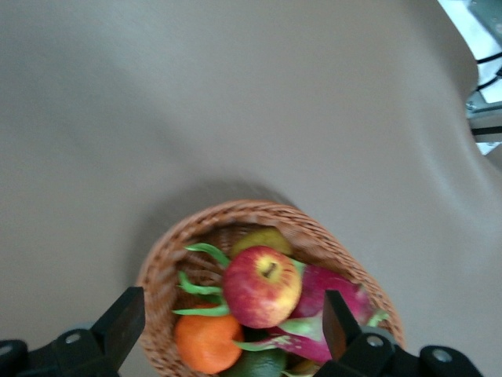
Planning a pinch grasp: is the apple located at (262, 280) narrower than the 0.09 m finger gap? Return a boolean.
true
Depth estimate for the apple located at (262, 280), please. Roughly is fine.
26 cm
